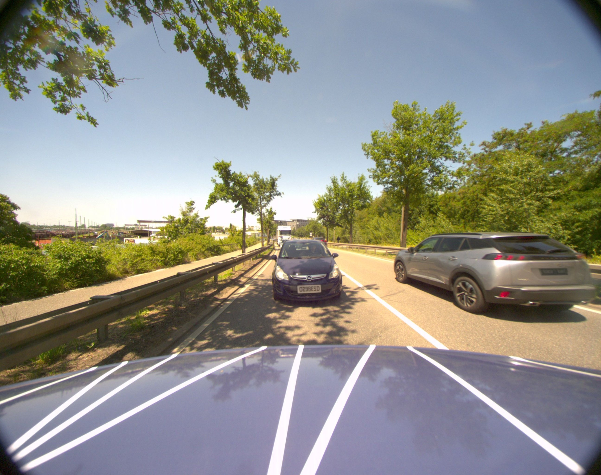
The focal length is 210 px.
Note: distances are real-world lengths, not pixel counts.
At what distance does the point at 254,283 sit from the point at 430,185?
15055 millimetres

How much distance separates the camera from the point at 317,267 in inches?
199

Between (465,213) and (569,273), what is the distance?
28194 mm

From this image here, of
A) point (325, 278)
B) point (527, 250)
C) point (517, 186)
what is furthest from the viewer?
point (517, 186)

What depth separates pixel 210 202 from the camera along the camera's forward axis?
12.0 meters

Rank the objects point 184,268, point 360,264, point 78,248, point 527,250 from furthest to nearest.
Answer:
point 360,264, point 184,268, point 78,248, point 527,250

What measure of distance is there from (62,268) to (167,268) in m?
4.62

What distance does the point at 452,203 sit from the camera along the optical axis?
28123mm

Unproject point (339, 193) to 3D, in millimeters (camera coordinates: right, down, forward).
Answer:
(4360, -5334, 24216)

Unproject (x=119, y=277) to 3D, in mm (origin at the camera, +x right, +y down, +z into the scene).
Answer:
(-6462, 1341, 7500)

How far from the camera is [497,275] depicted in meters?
3.43

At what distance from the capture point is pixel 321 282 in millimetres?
4662

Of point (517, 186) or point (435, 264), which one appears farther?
point (517, 186)

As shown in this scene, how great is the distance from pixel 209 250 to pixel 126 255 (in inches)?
314

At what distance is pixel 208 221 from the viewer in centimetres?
1962

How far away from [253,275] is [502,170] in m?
17.9

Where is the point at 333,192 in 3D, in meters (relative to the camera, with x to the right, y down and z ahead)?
(3.90, -5.78, 25.73)

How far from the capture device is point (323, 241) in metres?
26.6

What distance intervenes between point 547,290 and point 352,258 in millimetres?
12716

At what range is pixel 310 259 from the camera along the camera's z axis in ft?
22.0

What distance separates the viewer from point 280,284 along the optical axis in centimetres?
469

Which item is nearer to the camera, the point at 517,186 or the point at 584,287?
the point at 584,287

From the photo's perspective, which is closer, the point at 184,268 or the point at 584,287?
the point at 584,287
